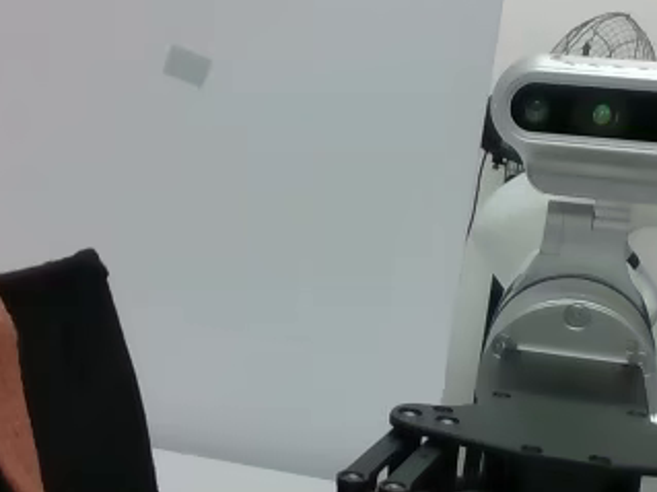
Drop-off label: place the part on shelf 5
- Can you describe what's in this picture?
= A silver camera device is mounted above black mechanical parts on the right, with a large pale panel behind and something black beside an orange-brown patch at the lower left.
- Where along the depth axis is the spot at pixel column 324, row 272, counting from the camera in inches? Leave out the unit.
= 33.3
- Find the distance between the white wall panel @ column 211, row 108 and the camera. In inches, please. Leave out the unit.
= 33.1
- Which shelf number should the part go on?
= The part should go on shelf 5.
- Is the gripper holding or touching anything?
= Nothing that I can see.
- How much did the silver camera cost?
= The photo can't tell me what the camera cost.
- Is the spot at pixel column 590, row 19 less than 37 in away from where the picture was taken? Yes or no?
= no
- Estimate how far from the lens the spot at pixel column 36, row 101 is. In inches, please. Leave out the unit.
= 33.7
